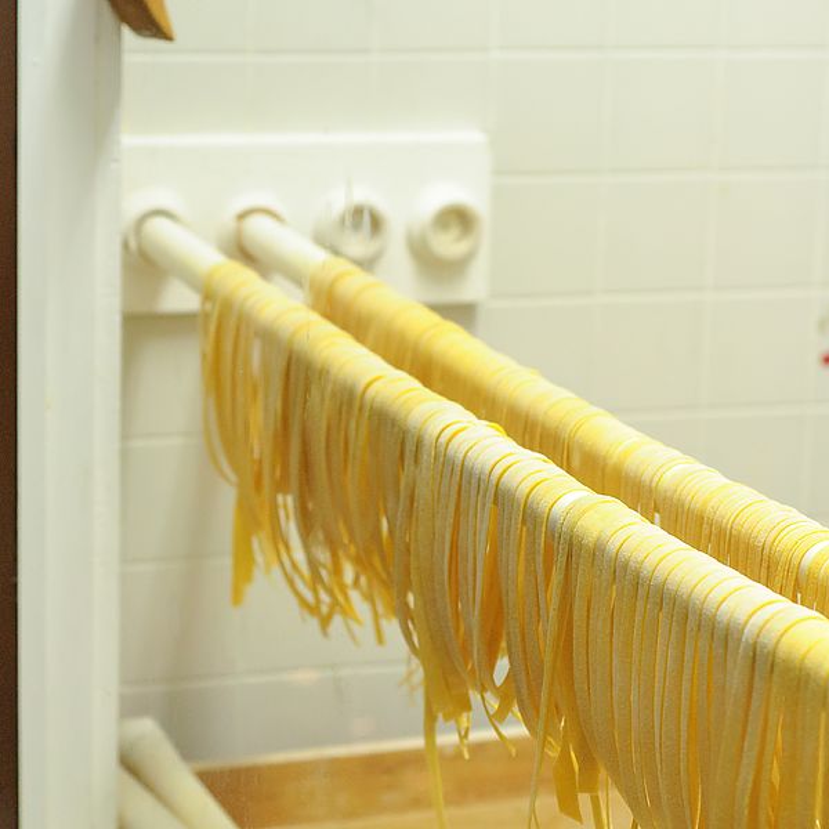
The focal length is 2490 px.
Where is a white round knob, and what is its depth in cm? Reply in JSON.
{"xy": [445, 225], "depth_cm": 194.1}
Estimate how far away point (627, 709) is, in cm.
144.0
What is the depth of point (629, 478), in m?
1.58
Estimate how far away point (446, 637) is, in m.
1.63
